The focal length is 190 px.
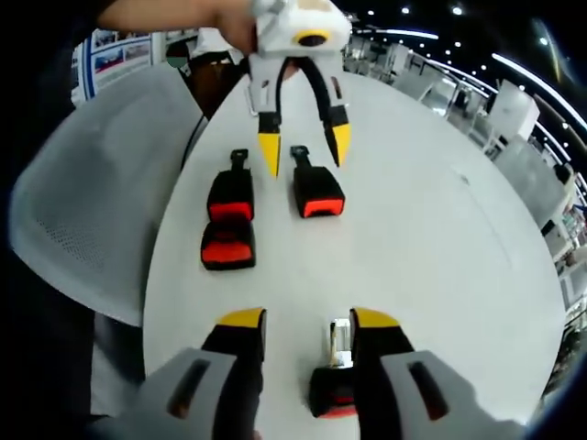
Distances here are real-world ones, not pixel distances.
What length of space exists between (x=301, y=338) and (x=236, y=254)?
0.301 feet

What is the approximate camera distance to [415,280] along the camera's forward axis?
0.612 feet

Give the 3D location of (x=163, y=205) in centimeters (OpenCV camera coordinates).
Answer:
(-20.5, -2.8, 24.0)

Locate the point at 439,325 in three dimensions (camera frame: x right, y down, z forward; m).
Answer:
(0.156, 0.113, 0.152)

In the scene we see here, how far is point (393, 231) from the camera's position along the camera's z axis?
0.225 meters

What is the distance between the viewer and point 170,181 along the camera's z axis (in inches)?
10.40

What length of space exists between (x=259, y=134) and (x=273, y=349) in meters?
0.192

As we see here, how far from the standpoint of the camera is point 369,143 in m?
0.365

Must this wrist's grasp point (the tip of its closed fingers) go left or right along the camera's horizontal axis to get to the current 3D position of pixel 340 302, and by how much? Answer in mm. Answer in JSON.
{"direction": "right", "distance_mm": 34}

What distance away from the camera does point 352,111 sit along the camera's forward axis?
491 mm

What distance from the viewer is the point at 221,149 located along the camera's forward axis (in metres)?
0.300

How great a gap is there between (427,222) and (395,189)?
0.074 m

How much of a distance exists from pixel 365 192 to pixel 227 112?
400 mm

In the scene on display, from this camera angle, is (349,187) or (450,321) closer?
(450,321)

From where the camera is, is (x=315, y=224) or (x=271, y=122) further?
(x=315, y=224)

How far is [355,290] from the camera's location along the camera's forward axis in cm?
17.6

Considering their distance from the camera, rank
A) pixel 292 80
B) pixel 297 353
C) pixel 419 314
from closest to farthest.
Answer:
1. pixel 297 353
2. pixel 419 314
3. pixel 292 80

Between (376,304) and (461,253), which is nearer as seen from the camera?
(376,304)

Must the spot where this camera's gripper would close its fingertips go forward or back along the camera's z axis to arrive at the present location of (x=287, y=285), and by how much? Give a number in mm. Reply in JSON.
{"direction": "forward", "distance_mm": 48}

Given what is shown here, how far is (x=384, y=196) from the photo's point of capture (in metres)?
0.264

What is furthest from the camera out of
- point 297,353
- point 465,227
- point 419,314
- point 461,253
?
point 465,227

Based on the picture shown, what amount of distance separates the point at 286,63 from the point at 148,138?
232 millimetres

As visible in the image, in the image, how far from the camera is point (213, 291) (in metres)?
0.161

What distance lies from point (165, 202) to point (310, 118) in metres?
0.357

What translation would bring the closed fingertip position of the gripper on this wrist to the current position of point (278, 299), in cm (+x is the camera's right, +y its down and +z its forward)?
(-2.3, 0.5, 3.9)

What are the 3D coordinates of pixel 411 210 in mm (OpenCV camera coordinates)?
(166, -21, 254)

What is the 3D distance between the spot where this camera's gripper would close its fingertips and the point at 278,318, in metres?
0.041
